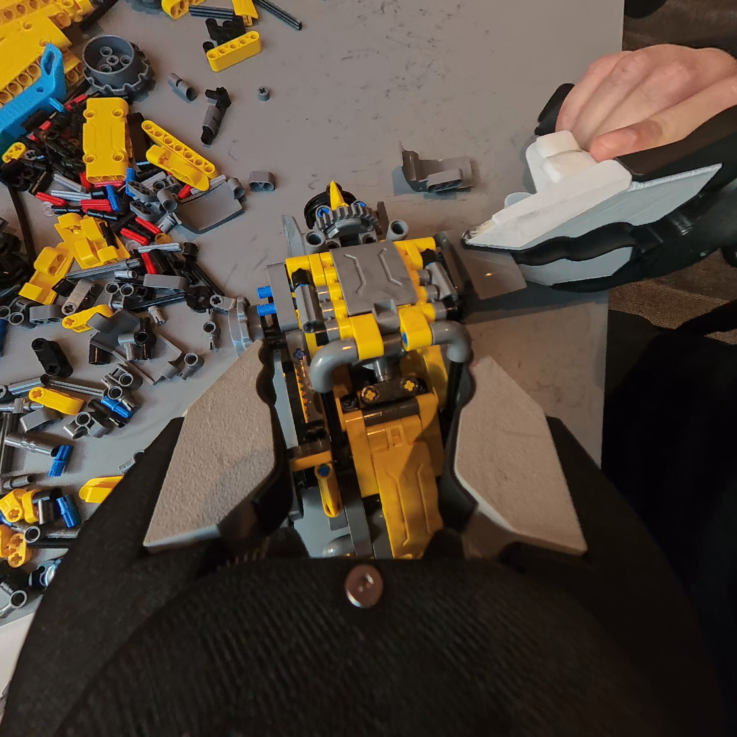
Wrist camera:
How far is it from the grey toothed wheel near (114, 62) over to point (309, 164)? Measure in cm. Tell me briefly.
The distance from the grey toothed wheel near (114, 62) to point (309, 164) is 13.9cm.

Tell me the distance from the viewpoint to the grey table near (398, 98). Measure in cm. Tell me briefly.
The depth of the grey table near (398, 98) is 22.4cm.

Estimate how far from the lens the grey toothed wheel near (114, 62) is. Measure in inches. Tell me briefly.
From the lens, the grey toothed wheel near (114, 62) is about 7.9in away.

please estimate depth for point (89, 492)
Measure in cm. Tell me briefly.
The z-distance from the camera to point (89, 492) is 15.8cm.

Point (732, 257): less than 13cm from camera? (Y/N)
N

